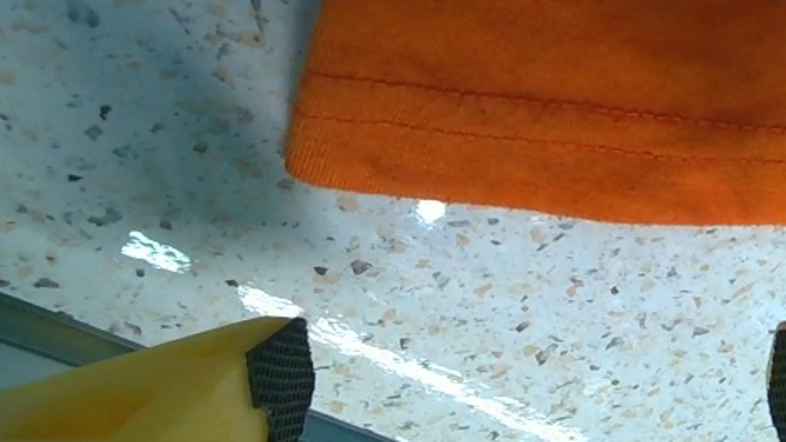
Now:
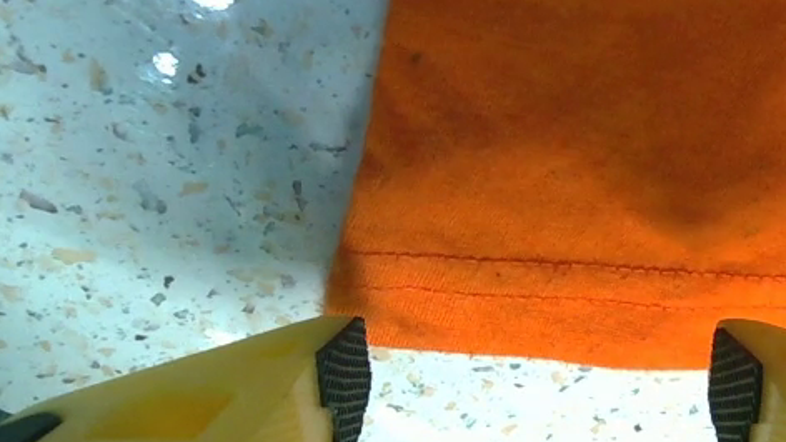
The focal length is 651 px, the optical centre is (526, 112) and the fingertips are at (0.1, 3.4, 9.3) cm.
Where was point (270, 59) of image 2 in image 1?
out of view
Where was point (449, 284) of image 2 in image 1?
[428, 119]
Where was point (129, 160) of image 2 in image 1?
out of view
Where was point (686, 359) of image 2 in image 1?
[673, 213]
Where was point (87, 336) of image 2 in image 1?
[10, 174]
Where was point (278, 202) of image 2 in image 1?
[234, 19]
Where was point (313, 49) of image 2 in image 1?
out of view
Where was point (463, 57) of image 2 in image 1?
out of view
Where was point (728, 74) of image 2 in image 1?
out of view
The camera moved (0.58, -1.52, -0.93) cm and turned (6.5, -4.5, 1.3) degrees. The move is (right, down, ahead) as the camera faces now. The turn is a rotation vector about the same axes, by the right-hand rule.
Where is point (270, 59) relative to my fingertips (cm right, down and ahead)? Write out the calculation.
Match in image 1: out of view, so can't triangulate
Depth ≈ 8.8 cm
Right of the camera = (x - centre x) · depth / focal length = (270 - 526) · 8.8 / 651 = -3.5 cm
Down from the camera = (y - centre y) · depth / focal length = (59 - 112) · 8.8 / 651 = -0.7 cm
Offset = (right, down, depth) - fingertips = (-3.5, -0.7, 8.8) - (0.1, 3.4, 9.3) = (-3.6, -4.1, -0.5) cm
Between the fingers? no
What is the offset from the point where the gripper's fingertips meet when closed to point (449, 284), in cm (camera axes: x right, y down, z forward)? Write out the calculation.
Match in image 1: (428, 119)
Lens distortion: small
Corrected for the turn = (428, 119) rotated by (-6.5, 4.5, -1.3) degrees = (480, 195)
Parallax in y = 195 - 284 = -89 px
Pixels from centre = 195 - 112 = 83 px
Depth = (focal length · move down - pixels from centre · move ahead) / parallax = (651 · (-1.52) - 83 · (-0.93)) / (-89) = (-989.52 - (-77.19)) / (-89) = -912.33 / (-89) = 10.3 cm
Right of the camera = (x - centre x) · depth / focal length = (449 - 526) · 10.3 / 651 = -1.2 cm
Down from the camera = (y - centre y) · depth / focal length = (284 - 112) · 10.3 / 651 = 2.7 cm
Offset = (right, down, depth) - fingertips = (-1.2, 2.7, 10.3) - (0.1, 3.4, 9.3) = (-1.3, -0.7, 1.0) cm
Between the fingers? maybe
